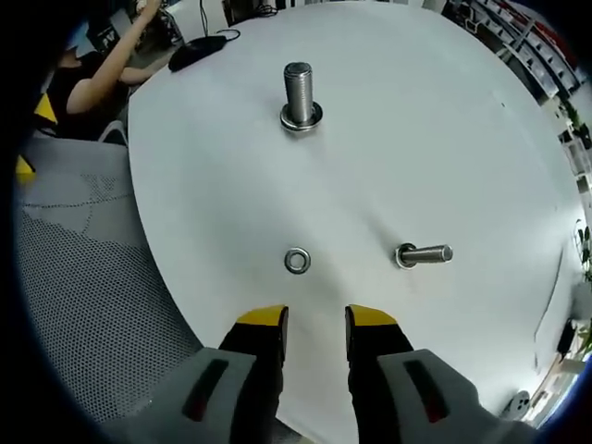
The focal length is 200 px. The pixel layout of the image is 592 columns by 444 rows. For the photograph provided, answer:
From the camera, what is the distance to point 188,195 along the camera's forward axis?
0.158m

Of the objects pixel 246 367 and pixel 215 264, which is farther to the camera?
pixel 215 264

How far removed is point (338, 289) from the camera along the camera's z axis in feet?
0.453

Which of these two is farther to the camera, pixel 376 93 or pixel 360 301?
pixel 376 93

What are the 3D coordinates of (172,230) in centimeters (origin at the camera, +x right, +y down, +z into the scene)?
(-12.7, 0.9, 15.2)

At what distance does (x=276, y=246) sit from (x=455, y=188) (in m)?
0.177

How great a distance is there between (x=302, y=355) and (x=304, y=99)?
193mm

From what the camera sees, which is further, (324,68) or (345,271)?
(324,68)

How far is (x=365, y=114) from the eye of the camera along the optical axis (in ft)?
0.544

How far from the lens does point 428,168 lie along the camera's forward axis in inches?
6.03

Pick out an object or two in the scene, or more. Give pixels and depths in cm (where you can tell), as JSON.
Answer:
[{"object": "large threaded stud", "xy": [299, 95], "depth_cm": 11.3}, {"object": "black mouse", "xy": [197, 52]}, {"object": "grey mesh chair", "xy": [83, 277]}, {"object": "smaller bolt", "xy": [423, 255], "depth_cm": 10.1}, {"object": "white table", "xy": [443, 140], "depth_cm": 15.9}, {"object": "washer", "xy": [296, 261], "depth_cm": 14.3}]

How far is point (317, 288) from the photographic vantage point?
139 mm

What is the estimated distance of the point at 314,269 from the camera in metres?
0.142

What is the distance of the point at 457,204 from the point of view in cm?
14.6

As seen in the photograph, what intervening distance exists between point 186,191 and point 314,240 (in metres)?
0.129

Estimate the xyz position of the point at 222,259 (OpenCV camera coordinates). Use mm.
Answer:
(-69, 31, 146)

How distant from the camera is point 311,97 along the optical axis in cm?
12.0

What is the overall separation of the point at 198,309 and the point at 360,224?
6.12 inches
